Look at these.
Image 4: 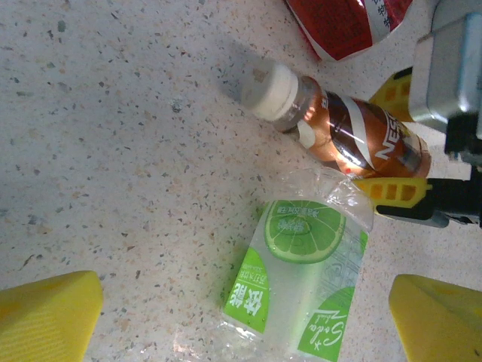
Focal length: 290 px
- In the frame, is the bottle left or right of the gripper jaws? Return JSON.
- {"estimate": "right"}
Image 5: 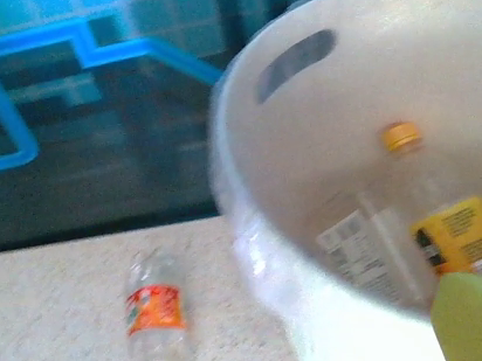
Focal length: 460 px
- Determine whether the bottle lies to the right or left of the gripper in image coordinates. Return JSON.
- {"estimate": "left"}
